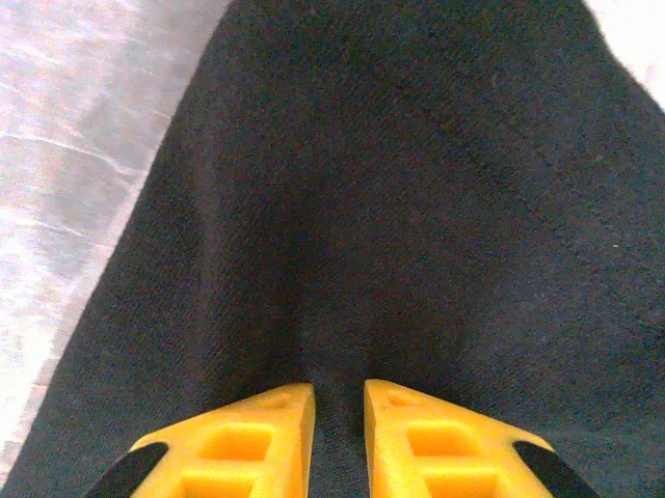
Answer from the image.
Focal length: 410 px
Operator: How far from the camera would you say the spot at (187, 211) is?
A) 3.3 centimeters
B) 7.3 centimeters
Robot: B)
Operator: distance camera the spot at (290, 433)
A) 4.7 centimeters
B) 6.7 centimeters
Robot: B)
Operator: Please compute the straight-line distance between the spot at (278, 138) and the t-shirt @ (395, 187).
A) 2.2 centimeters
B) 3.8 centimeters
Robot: A)
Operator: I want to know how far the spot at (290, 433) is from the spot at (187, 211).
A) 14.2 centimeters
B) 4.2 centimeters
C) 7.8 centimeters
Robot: B)
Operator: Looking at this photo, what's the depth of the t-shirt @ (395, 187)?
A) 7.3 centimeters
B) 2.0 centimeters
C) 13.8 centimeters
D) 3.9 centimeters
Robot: A)
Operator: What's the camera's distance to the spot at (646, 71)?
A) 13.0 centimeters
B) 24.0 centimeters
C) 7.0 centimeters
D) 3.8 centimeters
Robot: C)
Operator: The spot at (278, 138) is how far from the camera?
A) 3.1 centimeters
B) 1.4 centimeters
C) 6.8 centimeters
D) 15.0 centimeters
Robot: C)
